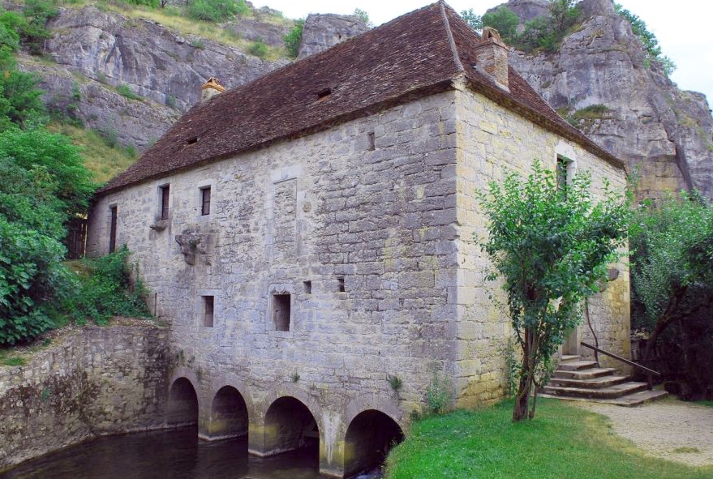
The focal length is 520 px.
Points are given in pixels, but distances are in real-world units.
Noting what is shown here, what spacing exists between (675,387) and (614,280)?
2701 mm

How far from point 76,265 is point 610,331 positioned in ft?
49.0

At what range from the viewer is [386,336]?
8855mm

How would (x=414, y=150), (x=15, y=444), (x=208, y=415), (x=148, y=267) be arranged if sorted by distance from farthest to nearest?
(x=148, y=267) > (x=208, y=415) > (x=15, y=444) > (x=414, y=150)

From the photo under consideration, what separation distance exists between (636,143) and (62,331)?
24744 mm

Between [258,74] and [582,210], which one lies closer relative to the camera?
[582,210]

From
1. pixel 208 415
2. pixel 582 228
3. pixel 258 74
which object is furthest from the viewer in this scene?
pixel 258 74

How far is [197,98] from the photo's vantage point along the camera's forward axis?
33917 mm

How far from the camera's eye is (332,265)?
9884mm

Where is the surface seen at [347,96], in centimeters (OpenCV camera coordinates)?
(-18, -291, 1055)

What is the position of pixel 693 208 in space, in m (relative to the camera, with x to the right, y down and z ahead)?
(7.33, -0.67, 11.36)

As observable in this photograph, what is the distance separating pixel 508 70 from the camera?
12.4m

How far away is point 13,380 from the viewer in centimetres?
1068

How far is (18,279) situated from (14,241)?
811mm

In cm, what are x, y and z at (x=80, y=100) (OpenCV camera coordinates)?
(-1485, -747, 2801)

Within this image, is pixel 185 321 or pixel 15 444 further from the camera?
pixel 185 321

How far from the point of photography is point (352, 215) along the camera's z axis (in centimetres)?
968

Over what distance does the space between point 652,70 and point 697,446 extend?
27.0 meters

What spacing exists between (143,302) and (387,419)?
8.24 m

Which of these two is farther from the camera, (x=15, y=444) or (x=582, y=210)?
(x=15, y=444)

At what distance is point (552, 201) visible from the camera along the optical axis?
6971mm

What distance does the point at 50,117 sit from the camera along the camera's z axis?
2654 centimetres

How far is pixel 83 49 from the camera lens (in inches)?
1172
